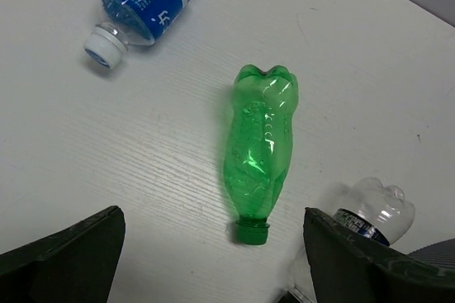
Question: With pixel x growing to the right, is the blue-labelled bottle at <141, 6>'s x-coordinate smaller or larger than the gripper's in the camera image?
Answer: Smaller

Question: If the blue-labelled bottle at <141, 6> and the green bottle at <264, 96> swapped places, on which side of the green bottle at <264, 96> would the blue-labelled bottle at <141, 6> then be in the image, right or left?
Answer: Right

